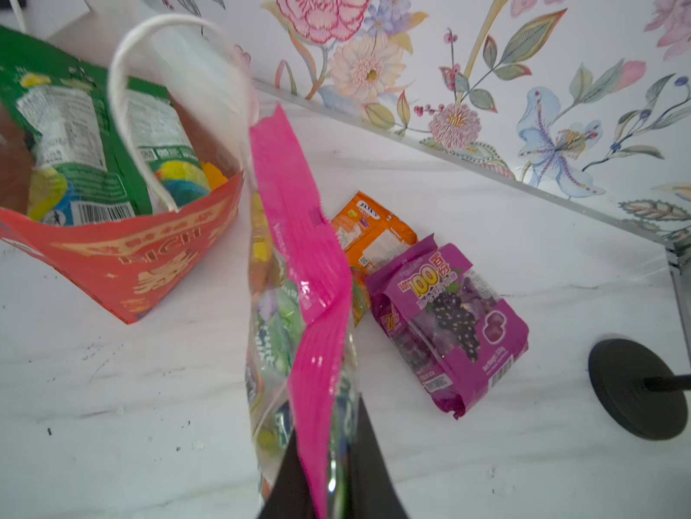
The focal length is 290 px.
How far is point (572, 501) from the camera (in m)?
0.33
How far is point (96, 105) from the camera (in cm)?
21.7
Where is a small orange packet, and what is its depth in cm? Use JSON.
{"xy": [375, 236], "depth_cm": 42.7}
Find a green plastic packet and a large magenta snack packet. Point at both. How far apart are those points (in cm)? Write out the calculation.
Green plastic packet: pixel (87, 186), depth ~ 18.6 cm
Large magenta snack packet: pixel (456, 330), depth ~ 33.9 cm
Difference across the image ~ 32.8 cm
Depth difference = 33.9 - 18.6 = 15.3 cm
Straight-line distance = sqrt(difference across the image**2 + depth difference**2) = sqrt(32.8**2 + 15.3**2) = 36.2 cm
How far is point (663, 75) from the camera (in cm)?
39.5
